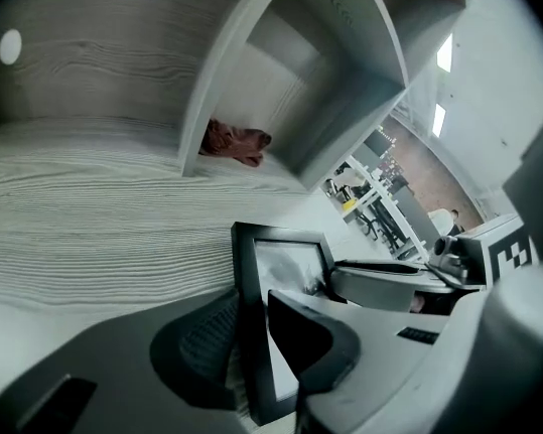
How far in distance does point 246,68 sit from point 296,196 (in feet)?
0.759

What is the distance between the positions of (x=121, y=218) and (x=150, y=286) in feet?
0.201

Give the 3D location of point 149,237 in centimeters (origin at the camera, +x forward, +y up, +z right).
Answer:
(9.7, -1.7, -9.5)

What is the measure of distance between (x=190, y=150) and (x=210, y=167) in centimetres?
5.5

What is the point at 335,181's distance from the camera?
2677mm

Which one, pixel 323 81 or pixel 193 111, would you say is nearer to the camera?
pixel 193 111

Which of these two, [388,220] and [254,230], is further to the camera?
[388,220]

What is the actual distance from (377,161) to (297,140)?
2.200 metres

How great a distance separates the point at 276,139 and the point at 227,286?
1.044 feet

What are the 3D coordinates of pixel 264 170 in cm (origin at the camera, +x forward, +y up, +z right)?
(26.5, 8.4, -1.2)

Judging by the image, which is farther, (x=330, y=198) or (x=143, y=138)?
(x=330, y=198)

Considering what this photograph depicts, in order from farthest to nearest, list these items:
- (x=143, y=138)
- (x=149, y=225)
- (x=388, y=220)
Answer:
(x=388, y=220), (x=143, y=138), (x=149, y=225)

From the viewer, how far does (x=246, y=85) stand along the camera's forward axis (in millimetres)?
196

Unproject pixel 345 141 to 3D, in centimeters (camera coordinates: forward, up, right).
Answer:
(26.4, 14.5, 14.6)

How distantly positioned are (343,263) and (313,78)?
326mm

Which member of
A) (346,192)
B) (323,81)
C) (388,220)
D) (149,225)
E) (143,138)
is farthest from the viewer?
(346,192)

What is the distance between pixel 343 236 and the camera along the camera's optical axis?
0.944 ft

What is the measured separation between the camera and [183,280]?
0.316 ft

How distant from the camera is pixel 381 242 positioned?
299.0cm

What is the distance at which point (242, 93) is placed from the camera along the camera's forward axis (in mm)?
205

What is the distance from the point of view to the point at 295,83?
225 millimetres

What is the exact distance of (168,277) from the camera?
0.091 metres

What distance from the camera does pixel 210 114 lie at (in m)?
0.109
